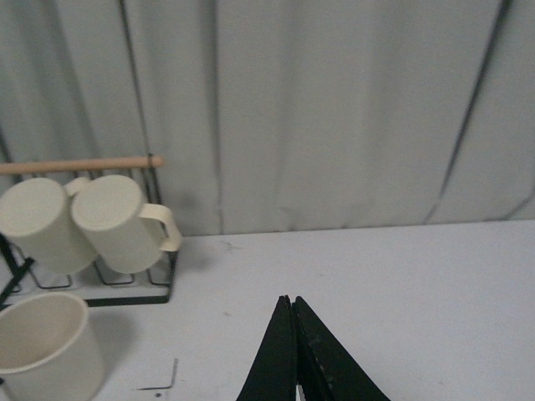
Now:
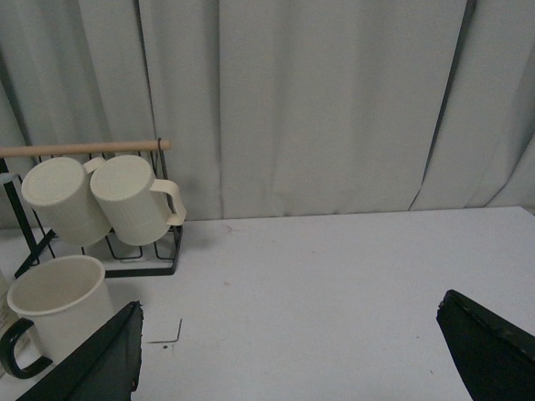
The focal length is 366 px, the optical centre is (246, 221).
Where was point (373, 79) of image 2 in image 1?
[391, 84]
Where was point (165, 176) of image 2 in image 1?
[158, 194]
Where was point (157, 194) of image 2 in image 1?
[148, 220]
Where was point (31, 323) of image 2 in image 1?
[1, 382]
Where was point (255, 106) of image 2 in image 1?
[258, 115]
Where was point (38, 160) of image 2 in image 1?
[16, 178]
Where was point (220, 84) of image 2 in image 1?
[219, 91]
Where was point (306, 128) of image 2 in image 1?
[315, 138]
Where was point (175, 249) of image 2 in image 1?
[170, 272]
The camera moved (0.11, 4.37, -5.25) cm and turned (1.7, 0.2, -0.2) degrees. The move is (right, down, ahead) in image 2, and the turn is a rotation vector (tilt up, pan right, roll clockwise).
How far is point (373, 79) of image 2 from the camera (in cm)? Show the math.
Same point in image 1: (391, 84)
Lens distortion: small
Without the rotation = (391, 84) rotated by (-1.7, -0.2, 0.2) degrees = (388, 97)
Parallax in y = 97 − 79 = 18 px
Pixels from centre = 97 − 221 = -124 px
Depth = (focal length × move down − pixels from centre × move ahead) ÷ parallax = (366 × 4.37 − (-124) × (-5.25)) ÷ 18 = (1599.42 − 651) ÷ 18 = 948.42 ÷ 18 = 52.7 cm
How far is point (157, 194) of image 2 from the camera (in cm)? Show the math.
Same point in image 1: (148, 220)
Lens distortion: small
Without the rotation = (148, 220) rotated by (-1.7, -0.2, 0.2) degrees = (147, 231)
Parallax in y = 231 − 194 = 37 px
Pixels from centre = 231 − 221 = 10 px
Depth = (focal length × move down − pixels from centre × move ahead) ÷ parallax = (366 × 4.37 − 10 × (-5.25)) ÷ 37 = (1599.42 − (-52.5)) ÷ 37 = 1651.92 ÷ 37 = 44.6 cm
